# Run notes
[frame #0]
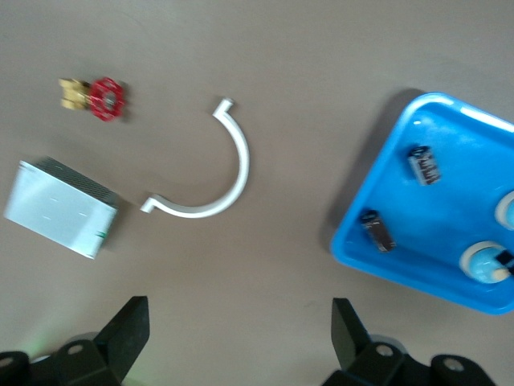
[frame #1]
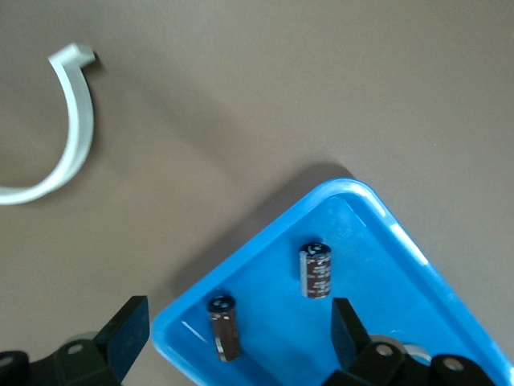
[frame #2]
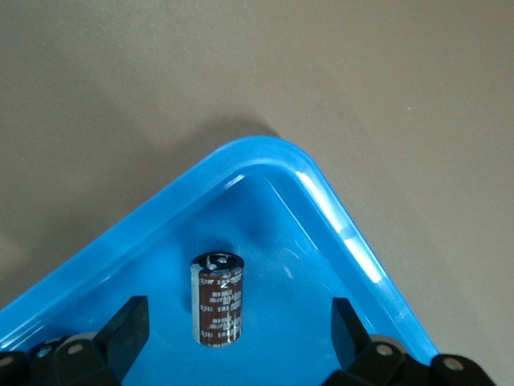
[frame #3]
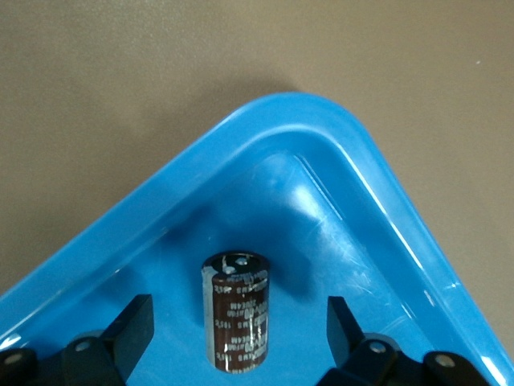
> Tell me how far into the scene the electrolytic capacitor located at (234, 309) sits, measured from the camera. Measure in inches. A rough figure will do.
5 inches.
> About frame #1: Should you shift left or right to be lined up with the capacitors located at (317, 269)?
Right.
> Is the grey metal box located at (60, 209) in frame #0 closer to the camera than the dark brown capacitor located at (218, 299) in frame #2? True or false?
False.
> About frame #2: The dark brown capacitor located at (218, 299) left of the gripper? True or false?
True.
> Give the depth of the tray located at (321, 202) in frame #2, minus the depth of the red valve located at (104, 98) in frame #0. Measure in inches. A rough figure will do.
-8 inches.
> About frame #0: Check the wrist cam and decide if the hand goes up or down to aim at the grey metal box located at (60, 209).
Up.
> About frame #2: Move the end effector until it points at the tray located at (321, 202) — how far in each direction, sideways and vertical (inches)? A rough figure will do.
2 inches to the right and 2 inches up.
